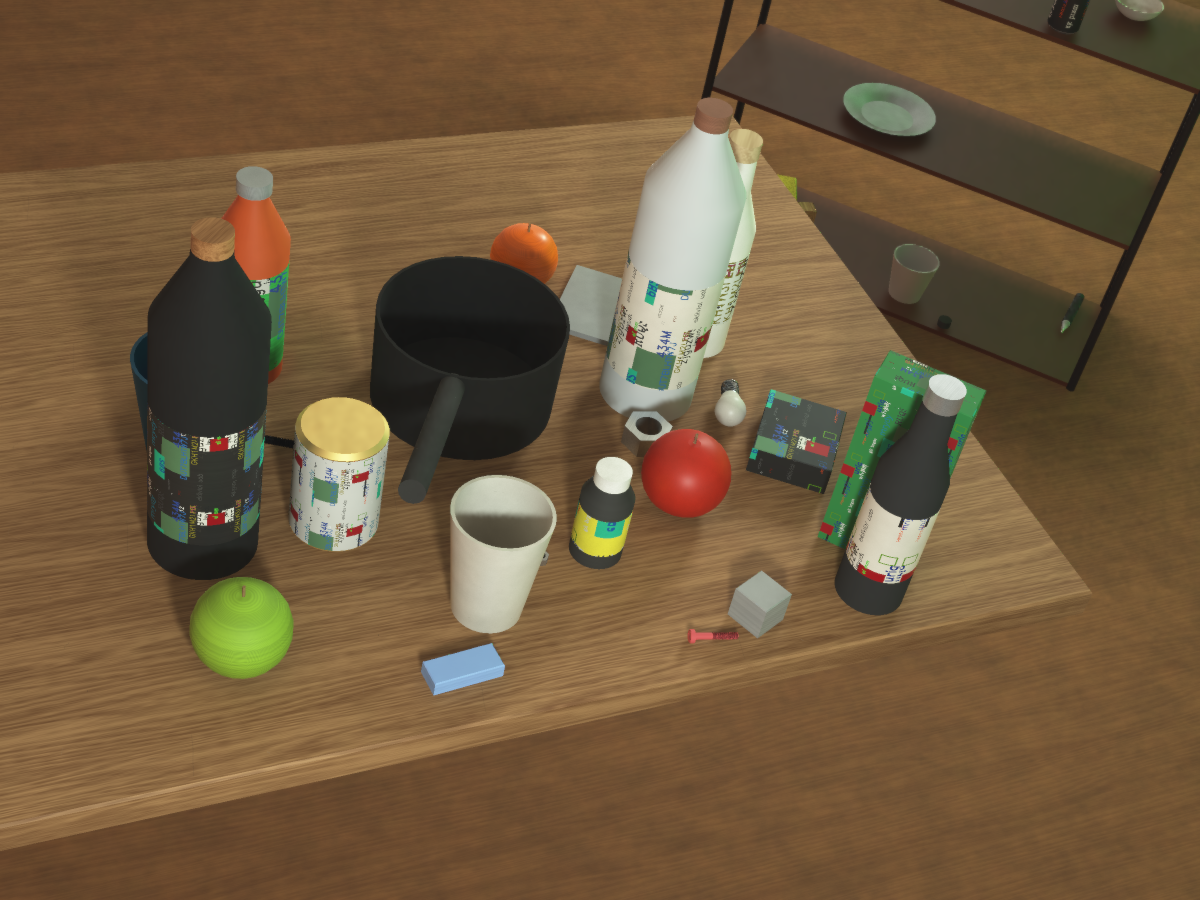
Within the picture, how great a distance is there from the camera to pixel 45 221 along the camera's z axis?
5.746ft

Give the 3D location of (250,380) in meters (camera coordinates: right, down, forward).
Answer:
(-0.254, -0.050, 1.337)

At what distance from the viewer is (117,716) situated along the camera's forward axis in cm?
134.7

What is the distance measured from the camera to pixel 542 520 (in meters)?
1.442

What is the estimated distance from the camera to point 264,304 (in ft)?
4.391

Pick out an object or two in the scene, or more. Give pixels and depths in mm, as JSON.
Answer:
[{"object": "bulb", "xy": [730, 404], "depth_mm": 1681}]

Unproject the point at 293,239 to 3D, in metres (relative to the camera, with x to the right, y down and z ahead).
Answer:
(-0.299, -0.205, 1.795)

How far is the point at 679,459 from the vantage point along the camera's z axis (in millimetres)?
1556

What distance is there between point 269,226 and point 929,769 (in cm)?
148.3

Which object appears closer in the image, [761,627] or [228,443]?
[228,443]

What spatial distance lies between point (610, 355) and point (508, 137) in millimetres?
420

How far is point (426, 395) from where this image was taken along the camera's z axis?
61.57 inches

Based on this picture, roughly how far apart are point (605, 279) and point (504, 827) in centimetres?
92.2

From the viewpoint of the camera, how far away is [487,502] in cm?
145.5

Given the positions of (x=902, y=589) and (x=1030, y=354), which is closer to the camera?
(x=902, y=589)

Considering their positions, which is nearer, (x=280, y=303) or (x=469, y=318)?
(x=280, y=303)

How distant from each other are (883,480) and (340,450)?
43.0cm

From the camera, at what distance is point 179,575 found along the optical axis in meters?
1.455
